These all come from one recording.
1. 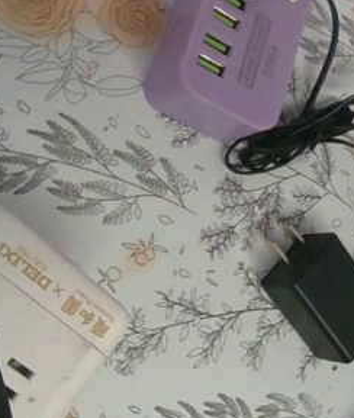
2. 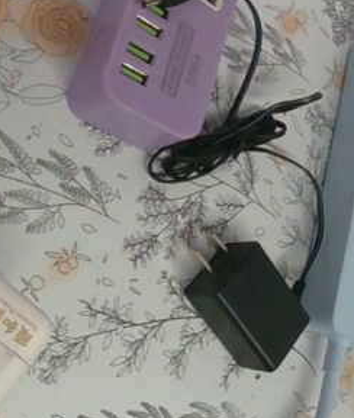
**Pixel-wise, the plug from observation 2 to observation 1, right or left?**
right

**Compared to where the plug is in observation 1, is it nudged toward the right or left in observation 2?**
left

